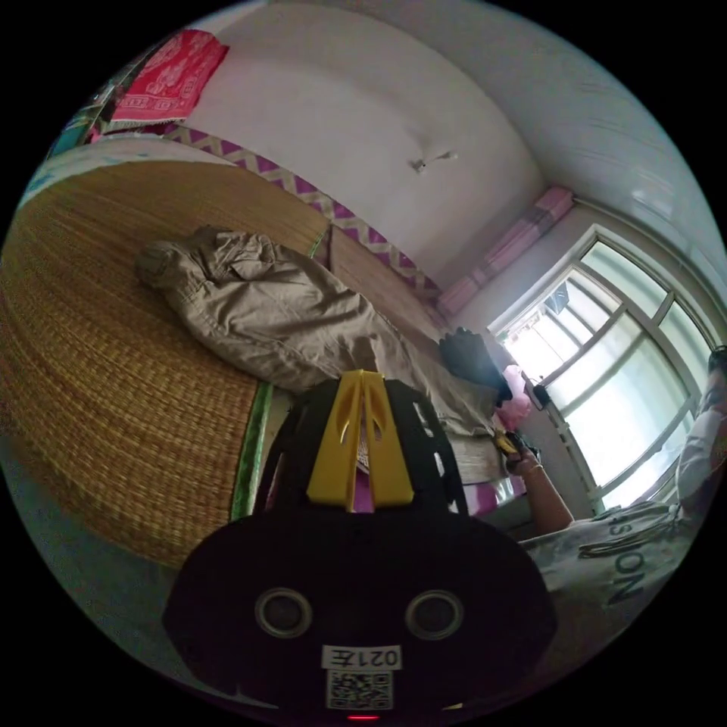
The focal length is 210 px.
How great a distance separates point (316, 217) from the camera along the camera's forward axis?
122.3 cm

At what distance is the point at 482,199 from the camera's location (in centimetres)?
145.9

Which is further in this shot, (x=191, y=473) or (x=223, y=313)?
(x=223, y=313)

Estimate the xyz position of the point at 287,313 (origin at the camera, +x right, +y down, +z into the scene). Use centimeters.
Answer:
(-14.4, -9.8, 35.7)

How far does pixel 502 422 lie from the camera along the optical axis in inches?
43.63

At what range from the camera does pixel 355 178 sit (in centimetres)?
129.8

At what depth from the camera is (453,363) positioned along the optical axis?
88.9 cm

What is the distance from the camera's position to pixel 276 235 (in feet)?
1.919

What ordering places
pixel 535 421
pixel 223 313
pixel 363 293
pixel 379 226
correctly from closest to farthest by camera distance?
1. pixel 223 313
2. pixel 363 293
3. pixel 535 421
4. pixel 379 226

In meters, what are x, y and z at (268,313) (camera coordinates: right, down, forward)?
(-0.163, -0.091, 0.319)

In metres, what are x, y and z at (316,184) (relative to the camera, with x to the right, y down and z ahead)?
(-0.408, -1.467, 1.280)

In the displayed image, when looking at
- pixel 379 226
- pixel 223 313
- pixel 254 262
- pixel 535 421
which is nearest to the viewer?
pixel 223 313

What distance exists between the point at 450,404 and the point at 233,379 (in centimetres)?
63.1

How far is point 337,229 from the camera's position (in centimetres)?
142.2

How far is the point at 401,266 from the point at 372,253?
33.4 cm

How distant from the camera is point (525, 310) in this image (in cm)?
149.7

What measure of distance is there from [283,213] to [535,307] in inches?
78.32

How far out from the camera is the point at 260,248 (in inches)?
15.00

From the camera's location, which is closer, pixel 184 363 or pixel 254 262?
pixel 184 363

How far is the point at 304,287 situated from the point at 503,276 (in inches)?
78.99

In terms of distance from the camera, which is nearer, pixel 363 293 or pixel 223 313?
pixel 223 313

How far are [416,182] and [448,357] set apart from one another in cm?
159.1

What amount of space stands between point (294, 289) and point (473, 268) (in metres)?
2.054
